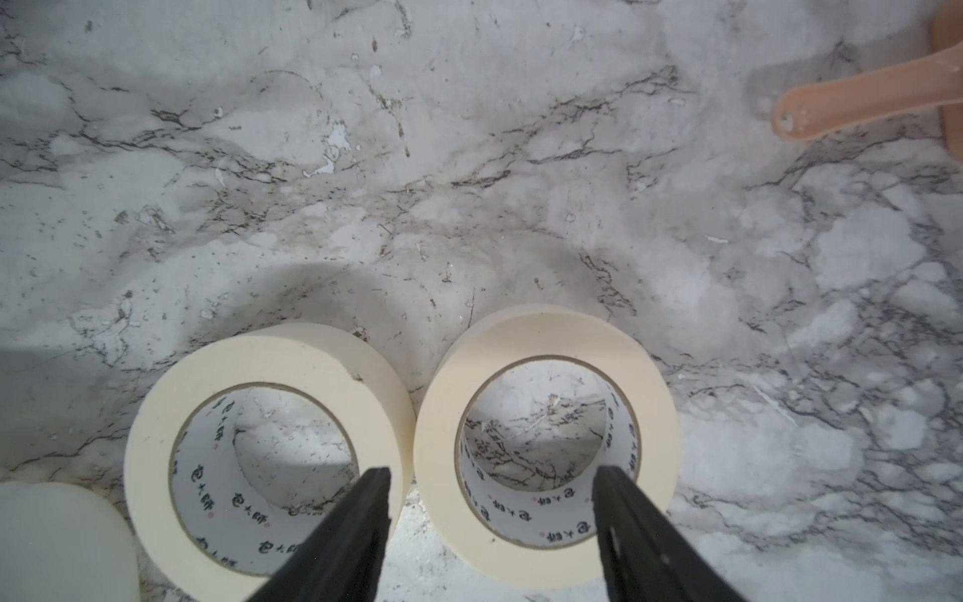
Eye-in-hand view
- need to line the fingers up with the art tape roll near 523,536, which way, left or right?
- Right
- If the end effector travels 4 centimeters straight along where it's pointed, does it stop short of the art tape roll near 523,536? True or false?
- False
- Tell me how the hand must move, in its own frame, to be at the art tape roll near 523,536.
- 1.8 centimeters to the right, 6.6 centimeters down, 2.7 centimeters forward
